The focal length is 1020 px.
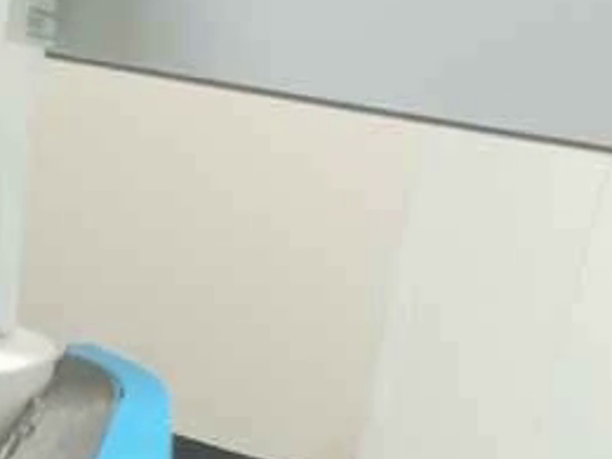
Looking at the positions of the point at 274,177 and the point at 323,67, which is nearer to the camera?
the point at 323,67

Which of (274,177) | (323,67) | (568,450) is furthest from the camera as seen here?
(274,177)

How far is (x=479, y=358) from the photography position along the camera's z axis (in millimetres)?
375

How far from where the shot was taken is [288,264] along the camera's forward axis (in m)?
0.965

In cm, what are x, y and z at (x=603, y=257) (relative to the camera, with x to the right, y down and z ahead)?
(8.6, 0.8, 30.0)

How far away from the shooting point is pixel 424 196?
0.448 m

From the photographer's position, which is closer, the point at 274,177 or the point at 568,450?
the point at 568,450

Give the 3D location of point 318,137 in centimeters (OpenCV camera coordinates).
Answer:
(1.1, -8.3, 93.6)

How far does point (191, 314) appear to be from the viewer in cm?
100.3

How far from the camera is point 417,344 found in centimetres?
43.3

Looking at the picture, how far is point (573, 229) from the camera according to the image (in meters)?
0.319

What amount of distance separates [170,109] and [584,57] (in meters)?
0.829

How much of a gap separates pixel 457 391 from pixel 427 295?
5.6 cm

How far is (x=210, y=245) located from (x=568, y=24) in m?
0.834

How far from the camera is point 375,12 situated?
0.166 m

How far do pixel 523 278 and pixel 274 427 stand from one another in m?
0.685

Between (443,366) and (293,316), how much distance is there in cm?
57.3

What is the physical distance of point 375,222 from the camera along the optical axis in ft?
3.067

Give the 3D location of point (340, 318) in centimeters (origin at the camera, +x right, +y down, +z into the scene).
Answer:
(3.2, 8.4, 96.0)

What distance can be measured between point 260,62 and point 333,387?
0.823m

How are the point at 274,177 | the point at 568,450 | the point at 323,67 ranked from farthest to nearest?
the point at 274,177 → the point at 568,450 → the point at 323,67

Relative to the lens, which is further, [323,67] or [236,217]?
[236,217]

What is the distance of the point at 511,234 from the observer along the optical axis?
0.359m
